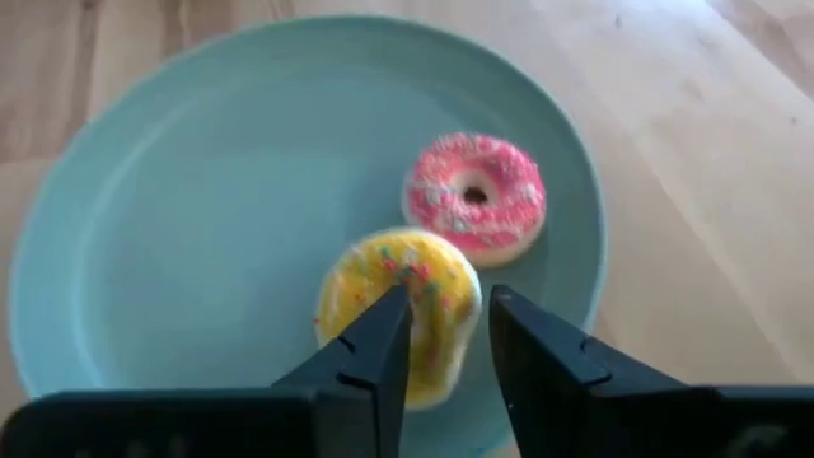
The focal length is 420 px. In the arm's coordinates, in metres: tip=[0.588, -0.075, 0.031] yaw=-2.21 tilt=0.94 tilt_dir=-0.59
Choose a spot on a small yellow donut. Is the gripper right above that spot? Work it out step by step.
Small yellow donut: at (438, 283)
Going straight down, the gripper lands at: (455, 301)
Error right in the image ≈ -0.003 m
Error up in the image ≈ 0.003 m
Image right, in the arm's axes = (cos(yaw), sin(yaw)) = (cos(-2.21), sin(-2.21)) = (-0.597, -0.803)
Image up, in the arm's axes = (-sin(yaw), cos(yaw)) = (0.803, -0.597)
Move = error right × image right + error up × image up = -0.003 × (-0.597, -0.803) + 0.003 × (0.803, -0.597) = (0.004, 0.001) m
Goal = tip + move = (0.588, -0.075) + (0.004, 0.001) = (0.592, -0.074) m
Distance to move = √(0.004² + 0.001²) = 0.004 m
Lined up (within 0.02 m)? 0.004 < 0.02, so yes
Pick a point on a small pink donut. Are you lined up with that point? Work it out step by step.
Small pink donut: at (475, 199)
Going straight down, the gripper lands at: (455, 301)
Error right in the image ≈ 0.009 m
Error up in the image ≈ 0.039 m
Image right, in the arm's axes = (cos(yaw), sin(yaw)) = (cos(-2.21), sin(-2.21)) = (-0.597, -0.803)
Image up, in the arm's axes = (-sin(yaw), cos(yaw)) = (0.803, -0.597)
Move = error right × image right + error up × image up = 0.009 × (-0.597, -0.803) + 0.039 × (0.803, -0.597) = (0.026, -0.031) m
Goal = tip + move = (0.588, -0.075) + (0.026, -0.031) = (0.614, -0.106) m
Distance to move = √(0.026² + (-0.031)²) = 0.040 m
Lined up (within 0.02 m)? 0.040 ≥ 0.02, so no
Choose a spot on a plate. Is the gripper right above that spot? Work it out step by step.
Plate: at (191, 191)
Going straight down, the gripper lands at: (455, 301)
Error right in the image ≈ -0.095 m
Error up in the image ≈ 0.052 m
Image right, in the arm's axes = (cos(yaw), sin(yaw)) = (cos(-2.21), sin(-2.21)) = (-0.597, -0.803)
Image up, in the arm's axes = (-sin(yaw), cos(yaw)) = (0.803, -0.597)
Move = error right × image right + error up × image up = -0.095 × (-0.597, -0.803) + 0.052 × (0.803, -0.597) = (0.098, 0.045) m
Goal = tip + move = (0.588, -0.075) + (0.098, 0.045) = (0.686, -0.030) m
Distance to move = √(0.098² + 0.045²) = 0.108 m
Lined up (within 0.02 m)? 0.108 ≥ 0.02, so no
